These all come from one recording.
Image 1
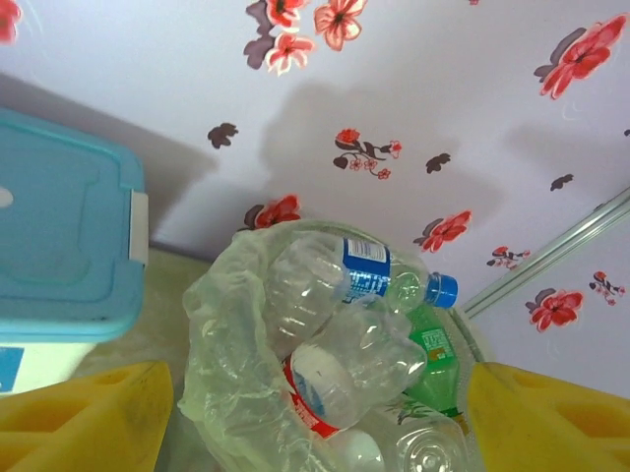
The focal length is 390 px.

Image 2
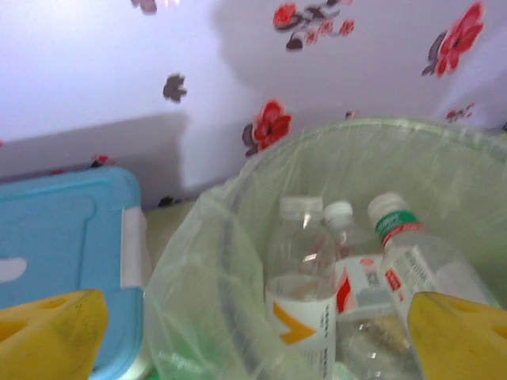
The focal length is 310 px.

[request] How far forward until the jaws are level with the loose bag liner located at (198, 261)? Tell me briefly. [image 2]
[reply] Close to 7.5 centimeters.
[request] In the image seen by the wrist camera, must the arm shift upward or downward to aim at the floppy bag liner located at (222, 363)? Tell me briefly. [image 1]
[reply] Needs to go down.
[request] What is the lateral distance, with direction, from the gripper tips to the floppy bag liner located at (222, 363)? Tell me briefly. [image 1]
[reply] Best guess: 5.7 centimeters left.
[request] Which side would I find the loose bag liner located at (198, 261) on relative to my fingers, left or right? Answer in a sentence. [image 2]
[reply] Pretty sure it's left.
